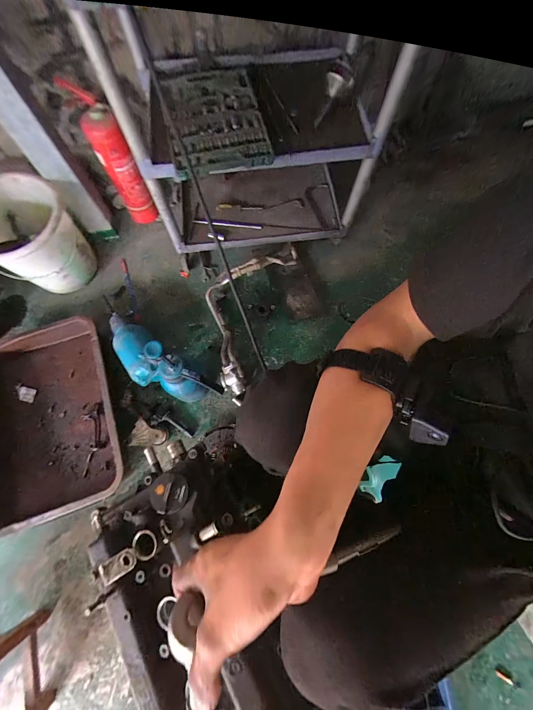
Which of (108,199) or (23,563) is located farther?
(108,199)

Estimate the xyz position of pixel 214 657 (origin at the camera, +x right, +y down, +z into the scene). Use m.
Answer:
(-0.032, 0.190, 0.177)

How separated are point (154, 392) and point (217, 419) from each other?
0.851 ft

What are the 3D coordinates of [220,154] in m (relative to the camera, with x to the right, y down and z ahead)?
(-0.136, -0.595, 0.840)

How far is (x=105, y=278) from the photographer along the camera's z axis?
1250 mm

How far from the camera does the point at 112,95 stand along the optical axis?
0.621 meters

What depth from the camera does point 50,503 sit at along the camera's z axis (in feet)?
3.044

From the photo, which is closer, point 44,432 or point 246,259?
point 44,432

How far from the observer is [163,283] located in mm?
1274

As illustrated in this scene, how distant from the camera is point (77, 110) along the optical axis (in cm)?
88.8

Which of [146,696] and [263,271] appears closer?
[146,696]

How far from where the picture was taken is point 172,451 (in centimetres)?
55.1

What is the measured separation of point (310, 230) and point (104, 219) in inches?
34.62

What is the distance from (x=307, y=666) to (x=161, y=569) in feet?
0.783

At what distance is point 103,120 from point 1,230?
54.2cm

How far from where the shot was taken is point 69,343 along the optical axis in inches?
43.57

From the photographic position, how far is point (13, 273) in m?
1.002

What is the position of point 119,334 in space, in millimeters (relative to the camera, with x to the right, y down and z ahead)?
(-541, -78, 1045)

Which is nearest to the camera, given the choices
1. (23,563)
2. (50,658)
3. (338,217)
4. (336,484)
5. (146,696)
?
(336,484)

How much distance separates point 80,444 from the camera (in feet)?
3.338

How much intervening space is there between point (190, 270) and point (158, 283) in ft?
0.511

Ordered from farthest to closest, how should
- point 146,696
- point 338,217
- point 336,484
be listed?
point 338,217 → point 146,696 → point 336,484

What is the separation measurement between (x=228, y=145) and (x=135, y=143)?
0.856 feet
